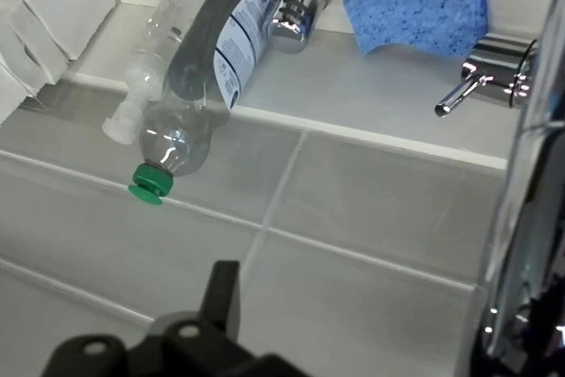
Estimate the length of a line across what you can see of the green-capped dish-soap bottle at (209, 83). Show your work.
Actual size: about 6.1 cm
Opposite edges: (170, 63), (238, 98)
Size in the image = sqrt((238 - 170)^2 + (98 - 63)^2) = 76 px
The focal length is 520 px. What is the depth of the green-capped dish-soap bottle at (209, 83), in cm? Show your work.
Depth = focal length * actual size / size in the image = 520 * 6.1 / 76 = 41.7 cm
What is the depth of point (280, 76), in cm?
48.7
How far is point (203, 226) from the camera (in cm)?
45.3
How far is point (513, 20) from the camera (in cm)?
40.9
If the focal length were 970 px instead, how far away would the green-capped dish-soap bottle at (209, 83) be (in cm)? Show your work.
Depth = focal length * actual size / size in the image = 970 * 6.1 / 76 = 77.9 cm
